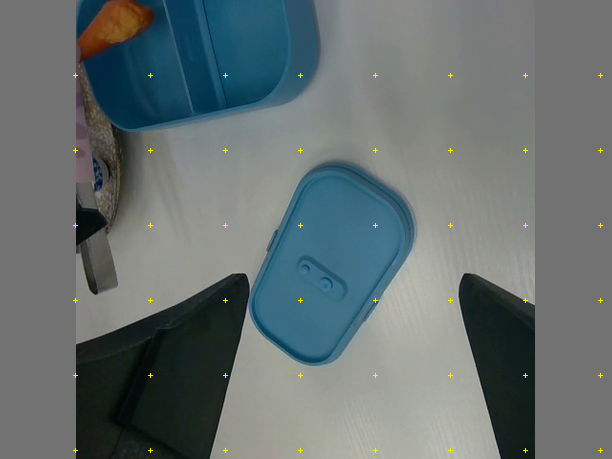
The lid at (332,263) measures 0.101 m across.
